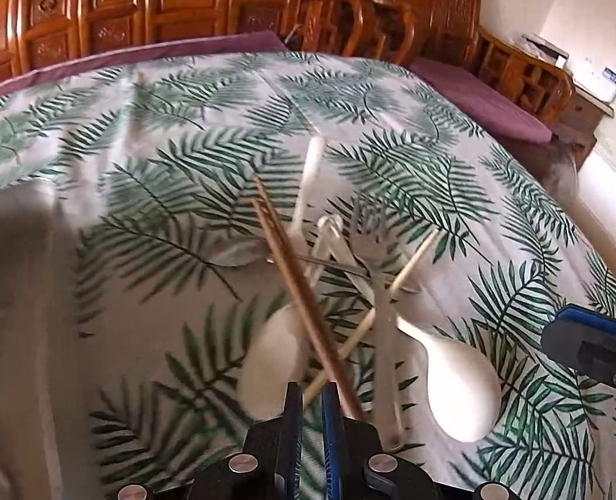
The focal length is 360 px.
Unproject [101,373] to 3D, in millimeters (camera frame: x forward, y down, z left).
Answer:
(161, 62, 112)

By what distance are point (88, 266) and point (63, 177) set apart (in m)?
0.12

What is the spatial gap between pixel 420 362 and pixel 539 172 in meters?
1.23

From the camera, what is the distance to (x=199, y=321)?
194 millimetres

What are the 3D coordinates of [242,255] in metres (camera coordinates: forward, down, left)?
(0.233, 0.003, 0.042)

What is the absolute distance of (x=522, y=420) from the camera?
17.9cm

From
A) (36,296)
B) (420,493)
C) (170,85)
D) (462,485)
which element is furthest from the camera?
(170,85)

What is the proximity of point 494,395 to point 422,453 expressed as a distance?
0.173 ft

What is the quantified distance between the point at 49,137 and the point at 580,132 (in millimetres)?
1810

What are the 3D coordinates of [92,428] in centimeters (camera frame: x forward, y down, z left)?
(13.9, 8.5, 10.9)

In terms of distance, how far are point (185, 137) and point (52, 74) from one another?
85.3cm

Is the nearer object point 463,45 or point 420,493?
point 420,493

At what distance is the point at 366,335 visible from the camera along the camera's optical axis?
0.21 m

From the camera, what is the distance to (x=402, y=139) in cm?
39.7

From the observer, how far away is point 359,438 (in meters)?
0.09

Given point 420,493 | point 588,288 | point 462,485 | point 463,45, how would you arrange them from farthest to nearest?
point 463,45
point 588,288
point 462,485
point 420,493

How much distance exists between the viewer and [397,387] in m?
0.18

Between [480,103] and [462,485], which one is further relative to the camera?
[480,103]

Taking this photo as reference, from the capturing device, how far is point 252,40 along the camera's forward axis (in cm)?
97.3

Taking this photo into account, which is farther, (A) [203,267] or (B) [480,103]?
(B) [480,103]

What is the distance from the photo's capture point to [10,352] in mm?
153

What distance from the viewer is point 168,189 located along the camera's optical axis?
10.63 inches

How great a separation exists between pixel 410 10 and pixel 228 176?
0.69 metres
